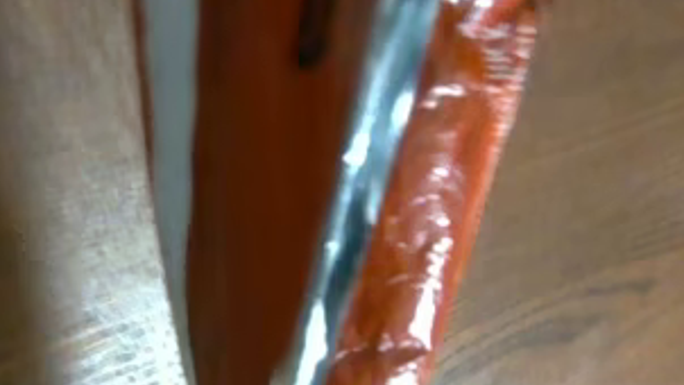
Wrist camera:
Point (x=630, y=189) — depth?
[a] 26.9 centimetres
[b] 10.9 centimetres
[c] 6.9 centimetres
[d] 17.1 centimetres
a
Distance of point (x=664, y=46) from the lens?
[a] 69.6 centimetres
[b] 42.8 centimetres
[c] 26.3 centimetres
c
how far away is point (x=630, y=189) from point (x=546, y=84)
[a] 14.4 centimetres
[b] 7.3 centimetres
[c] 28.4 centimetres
b
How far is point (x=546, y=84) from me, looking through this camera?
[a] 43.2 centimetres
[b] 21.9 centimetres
b
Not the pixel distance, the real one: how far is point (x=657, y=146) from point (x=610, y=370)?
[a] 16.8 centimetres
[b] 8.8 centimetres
b
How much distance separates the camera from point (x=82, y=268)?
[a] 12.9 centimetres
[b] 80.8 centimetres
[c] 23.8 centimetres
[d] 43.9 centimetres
a
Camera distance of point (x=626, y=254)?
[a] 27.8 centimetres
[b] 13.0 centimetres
a
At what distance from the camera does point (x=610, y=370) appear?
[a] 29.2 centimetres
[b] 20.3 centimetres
a
